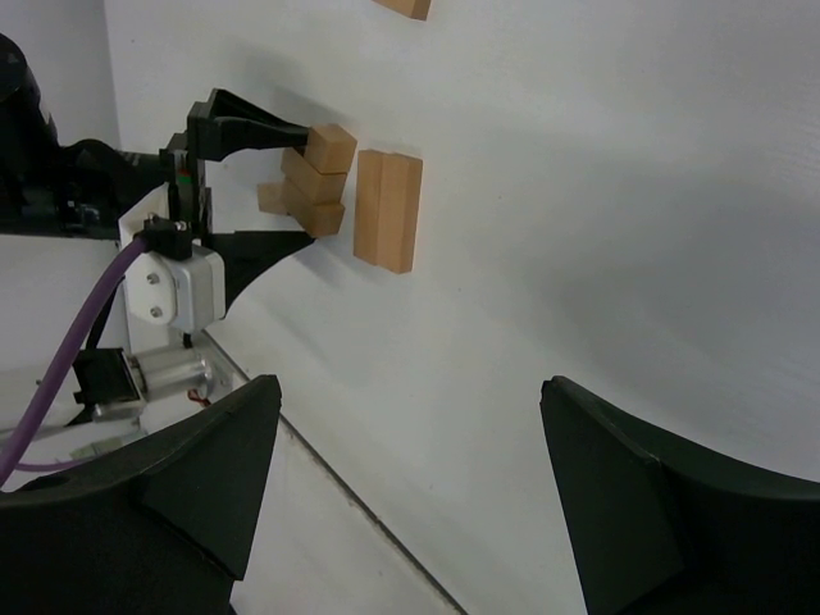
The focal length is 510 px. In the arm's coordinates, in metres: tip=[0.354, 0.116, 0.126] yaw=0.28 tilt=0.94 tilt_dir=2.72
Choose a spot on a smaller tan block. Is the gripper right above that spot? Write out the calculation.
Smaller tan block: pixel (320, 221)
Spot straight below the gripper: (622, 294)
Error right in the picture: about -0.224 m
Error up in the picture: about 0.017 m
Picture right, in the arm's axes = (cos(yaw), sin(yaw)) = (cos(0.28), sin(0.28)) = (0.961, 0.276)
Picture up, in the arm's axes = (-sin(yaw), cos(yaw)) = (-0.276, 0.961)
Move = error right * picture right + error up * picture up = -0.224 * (0.961, 0.276) + 0.017 * (-0.276, 0.961) = (-0.220, -0.045) m
Goal = tip + move = (0.354, 0.116) + (-0.220, -0.045) = (0.134, 0.071) m
Length of the move = sqrt((-0.220)^2 + (-0.045)^2) = 0.225 m
Lined up (within 0.02 m)? 0.225 >= 0.02, so no
